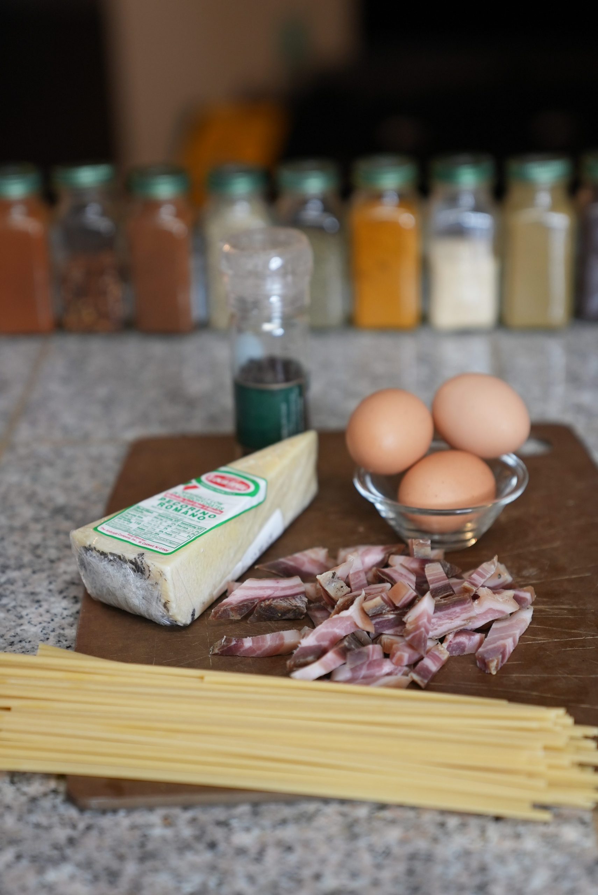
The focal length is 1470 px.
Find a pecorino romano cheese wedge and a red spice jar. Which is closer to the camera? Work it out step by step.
Pecorino romano cheese wedge: at (196, 534), depth ≈ 71.5 cm
Red spice jar: at (160, 249), depth ≈ 106.6 cm
Depths: 71.5 < 106.6
Closer to the camera: pecorino romano cheese wedge
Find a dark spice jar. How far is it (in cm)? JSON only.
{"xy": [269, 331], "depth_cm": 85.8}
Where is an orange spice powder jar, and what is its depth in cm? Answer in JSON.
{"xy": [385, 243], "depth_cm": 105.3}
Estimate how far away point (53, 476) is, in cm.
89.7
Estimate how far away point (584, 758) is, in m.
0.62
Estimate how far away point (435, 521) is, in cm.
75.8
